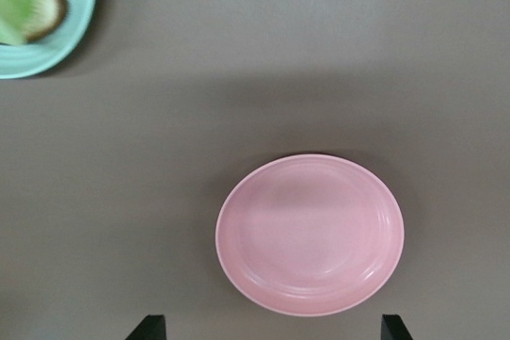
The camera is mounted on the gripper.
### If an object at the centre and the blue plate located at x=15, y=62 were listed from right to left, would the blue plate located at x=15, y=62 be listed after or before the centre object?
after

### The blue plate located at x=15, y=62 sits toward which compass direction, west or east, if this photo was taken with the camera level and looking north?
west

